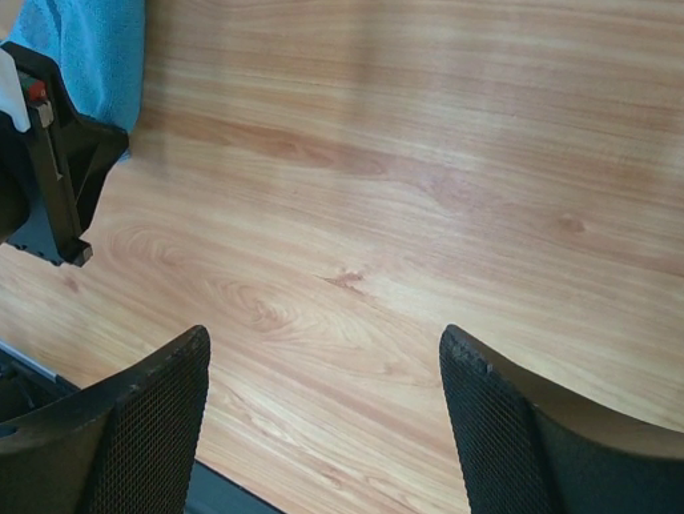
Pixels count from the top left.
Along the viewing direction, how far away is the spot at pixel <161, 75>, in centimeters?
28.3 centimeters
What depth does the camera see the spot at pixel <354, 65> at, in centimeters?
22.5 centimeters
What's the z-distance of the spot at pixel <548, 9> from the camera, in centimeters?
18.2 centimeters
The spot at pixel <273, 285> and the spot at pixel <59, 501>: which one is nearer to the camera?
The spot at pixel <59, 501>
